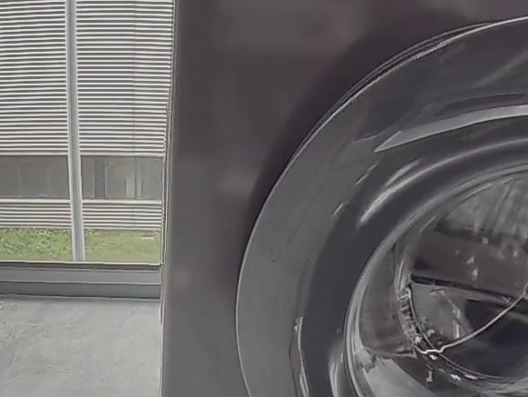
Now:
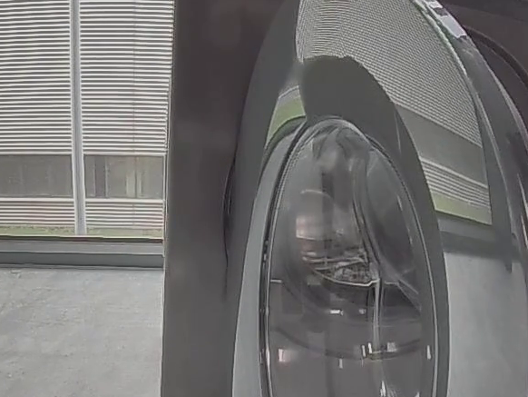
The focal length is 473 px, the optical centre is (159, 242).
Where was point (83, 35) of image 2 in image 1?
[81, 36]
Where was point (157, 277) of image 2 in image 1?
[156, 310]
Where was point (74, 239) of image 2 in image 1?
[66, 259]
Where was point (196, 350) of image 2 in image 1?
out of view
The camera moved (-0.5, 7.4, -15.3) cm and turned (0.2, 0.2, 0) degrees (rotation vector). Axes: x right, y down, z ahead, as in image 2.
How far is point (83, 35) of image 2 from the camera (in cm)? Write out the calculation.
Match in image 1: (81, 36)
Lens distortion: too large to triangulate
Estimated depth ~ 114.9 cm
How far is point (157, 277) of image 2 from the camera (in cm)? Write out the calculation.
Match in image 1: (156, 310)
Lens distortion: small
Corrected for the turn = (156, 310) rotated by (-0.2, -0.2, 0) degrees = (154, 312)
Disparity in y = 312 - 277 = 35 px
Pixels from centre = 312 - 242 = 70 px
Depth = (focal length * move down - pixels from centre * move ahead) / disparity = (473 * 7.4 - 70 * (-15.3)) / 35 = (3500.2 - (-1071)) / 35 = 4571.2 / 35 = 130.6 cm
